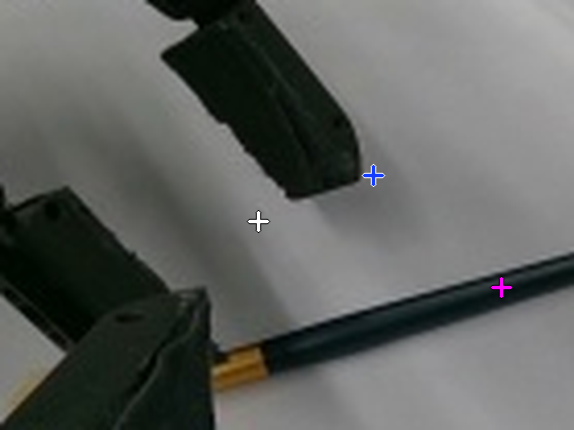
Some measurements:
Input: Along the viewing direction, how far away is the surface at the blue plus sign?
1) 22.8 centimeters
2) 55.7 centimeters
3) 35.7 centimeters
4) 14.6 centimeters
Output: 1) 22.8 centimeters
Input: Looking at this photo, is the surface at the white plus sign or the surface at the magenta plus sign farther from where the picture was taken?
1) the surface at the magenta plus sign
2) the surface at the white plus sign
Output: 2) the surface at the white plus sign
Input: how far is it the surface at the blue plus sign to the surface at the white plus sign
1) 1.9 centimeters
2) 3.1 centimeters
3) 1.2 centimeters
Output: 2) 3.1 centimeters
